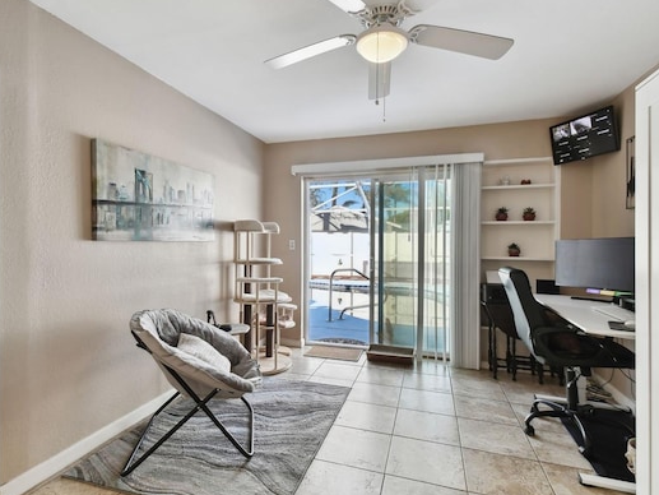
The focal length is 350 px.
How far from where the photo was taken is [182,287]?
2852 mm

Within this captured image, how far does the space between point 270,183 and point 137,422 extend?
9.47 feet

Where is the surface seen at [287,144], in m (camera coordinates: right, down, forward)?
(-0.53, -1.27, 4.33)

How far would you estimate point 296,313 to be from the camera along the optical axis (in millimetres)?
4351

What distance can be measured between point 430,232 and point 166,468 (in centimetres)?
306

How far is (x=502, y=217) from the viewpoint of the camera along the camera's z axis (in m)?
3.66

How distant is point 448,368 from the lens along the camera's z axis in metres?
3.66

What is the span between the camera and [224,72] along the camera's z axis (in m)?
2.48

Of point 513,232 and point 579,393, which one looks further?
point 513,232

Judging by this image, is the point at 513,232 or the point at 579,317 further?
the point at 513,232

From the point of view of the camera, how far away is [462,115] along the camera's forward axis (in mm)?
3418

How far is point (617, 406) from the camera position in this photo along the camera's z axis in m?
2.85

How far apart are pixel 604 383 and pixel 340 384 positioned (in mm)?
2319

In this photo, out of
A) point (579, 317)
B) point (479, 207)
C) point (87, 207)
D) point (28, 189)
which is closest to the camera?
point (28, 189)

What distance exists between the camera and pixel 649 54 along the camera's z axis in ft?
7.68

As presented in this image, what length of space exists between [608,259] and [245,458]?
2778mm

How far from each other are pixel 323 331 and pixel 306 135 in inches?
109

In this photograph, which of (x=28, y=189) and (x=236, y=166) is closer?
(x=28, y=189)

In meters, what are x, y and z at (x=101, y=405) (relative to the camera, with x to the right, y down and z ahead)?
(-1.43, 0.99, 2.15)

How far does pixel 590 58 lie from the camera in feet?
7.78

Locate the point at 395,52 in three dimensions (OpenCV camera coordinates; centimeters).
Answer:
(31, -91, 165)

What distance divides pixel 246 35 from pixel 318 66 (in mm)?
560

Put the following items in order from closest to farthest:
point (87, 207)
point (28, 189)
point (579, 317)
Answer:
point (28, 189)
point (87, 207)
point (579, 317)
